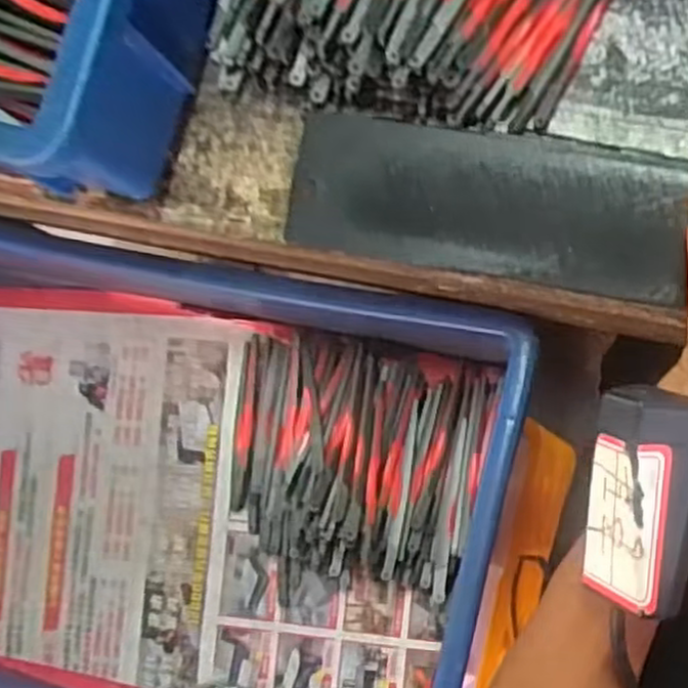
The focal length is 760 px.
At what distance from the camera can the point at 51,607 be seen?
20.13 inches

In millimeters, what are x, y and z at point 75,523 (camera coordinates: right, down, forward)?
(-162, 120, 522)

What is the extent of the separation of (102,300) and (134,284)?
0.095ft

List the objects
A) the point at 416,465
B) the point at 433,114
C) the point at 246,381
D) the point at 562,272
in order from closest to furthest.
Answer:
the point at 562,272 → the point at 433,114 → the point at 416,465 → the point at 246,381

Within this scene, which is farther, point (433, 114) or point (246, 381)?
point (246, 381)

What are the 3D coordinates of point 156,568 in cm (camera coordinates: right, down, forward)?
(-11.2, 14.4, 49.6)

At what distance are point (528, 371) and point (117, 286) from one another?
275 millimetres

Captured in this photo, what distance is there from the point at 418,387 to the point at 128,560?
8.49 inches

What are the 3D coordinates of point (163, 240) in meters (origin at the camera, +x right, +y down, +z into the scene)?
(-0.084, -0.045, 0.443)

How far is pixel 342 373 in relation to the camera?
0.463 meters

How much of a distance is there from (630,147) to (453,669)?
250mm

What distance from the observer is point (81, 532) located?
520mm

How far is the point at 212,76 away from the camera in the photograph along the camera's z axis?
415mm

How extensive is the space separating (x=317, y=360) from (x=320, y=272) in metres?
0.083

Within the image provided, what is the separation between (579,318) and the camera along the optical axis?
14.12 inches

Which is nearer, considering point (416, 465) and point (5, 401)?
point (416, 465)

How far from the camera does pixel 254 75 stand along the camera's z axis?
40.1 centimetres

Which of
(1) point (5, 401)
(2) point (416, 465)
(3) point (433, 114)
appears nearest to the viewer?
(3) point (433, 114)

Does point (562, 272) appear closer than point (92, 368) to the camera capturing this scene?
Yes

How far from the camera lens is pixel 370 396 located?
44.2 cm

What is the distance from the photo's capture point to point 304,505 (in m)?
0.429

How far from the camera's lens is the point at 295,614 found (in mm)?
457

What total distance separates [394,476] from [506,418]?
0.081m
